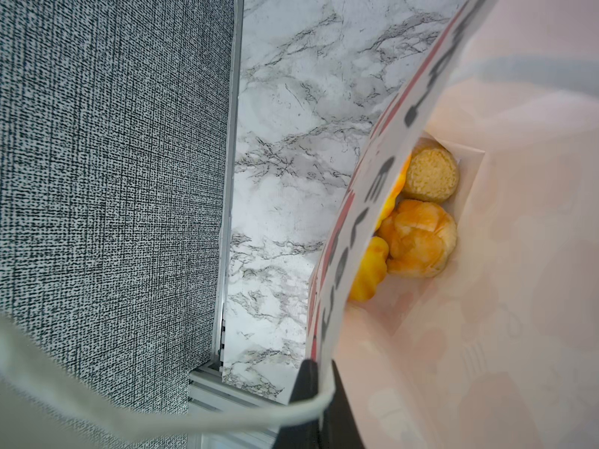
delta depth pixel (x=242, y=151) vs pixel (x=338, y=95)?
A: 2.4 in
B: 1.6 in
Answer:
A: 2.4 in
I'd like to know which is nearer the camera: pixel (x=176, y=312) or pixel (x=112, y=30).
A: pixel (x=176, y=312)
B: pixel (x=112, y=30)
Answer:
B: pixel (x=112, y=30)
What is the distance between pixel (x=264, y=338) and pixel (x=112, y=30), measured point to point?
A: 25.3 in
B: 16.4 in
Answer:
B: 16.4 in
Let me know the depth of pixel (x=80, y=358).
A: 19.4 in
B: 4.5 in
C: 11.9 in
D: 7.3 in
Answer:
C: 11.9 in
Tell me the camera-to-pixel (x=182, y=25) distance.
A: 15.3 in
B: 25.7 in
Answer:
A: 15.3 in
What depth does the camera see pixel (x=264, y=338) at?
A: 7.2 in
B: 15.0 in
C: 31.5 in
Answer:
B: 15.0 in
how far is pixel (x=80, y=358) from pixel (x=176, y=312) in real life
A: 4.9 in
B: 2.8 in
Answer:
A: 4.9 in
